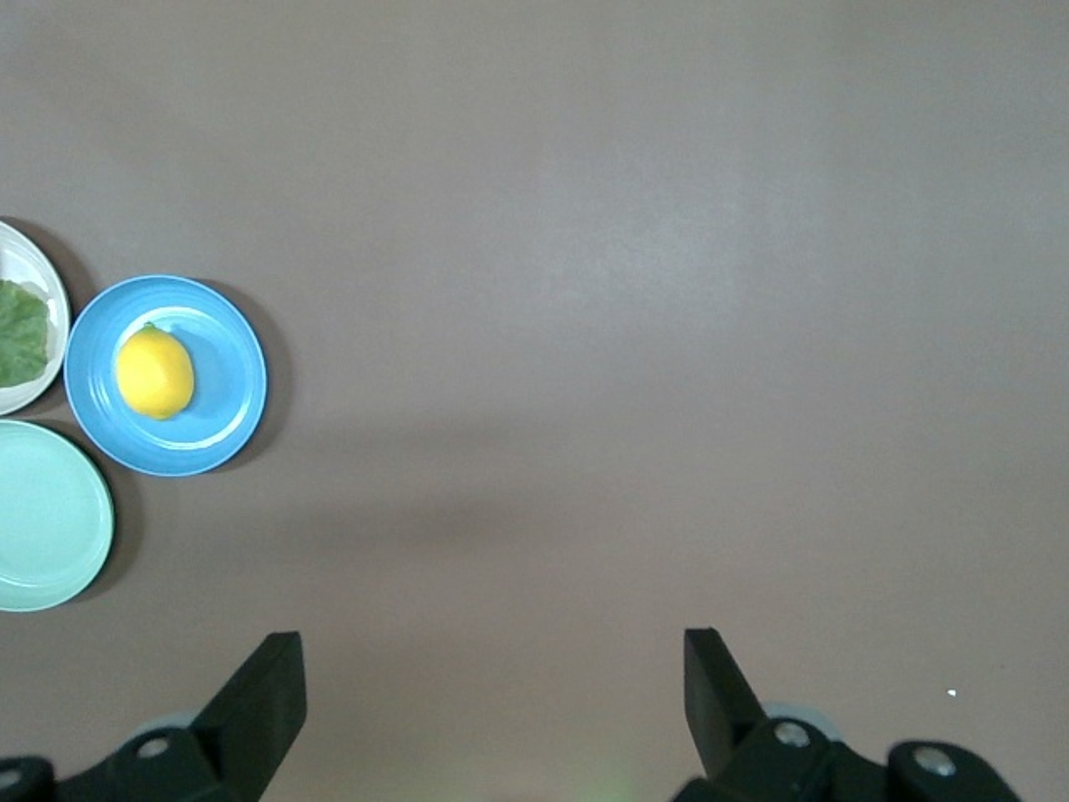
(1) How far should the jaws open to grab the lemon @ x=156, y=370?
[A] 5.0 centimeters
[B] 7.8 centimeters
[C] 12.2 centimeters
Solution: B
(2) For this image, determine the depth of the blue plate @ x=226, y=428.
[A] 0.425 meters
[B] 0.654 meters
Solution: B
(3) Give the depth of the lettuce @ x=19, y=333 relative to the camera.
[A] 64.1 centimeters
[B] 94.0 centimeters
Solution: A
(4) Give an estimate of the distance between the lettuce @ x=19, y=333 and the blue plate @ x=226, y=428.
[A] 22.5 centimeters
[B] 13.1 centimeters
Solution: A
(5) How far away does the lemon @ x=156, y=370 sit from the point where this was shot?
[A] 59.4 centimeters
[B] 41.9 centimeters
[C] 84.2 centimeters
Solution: A
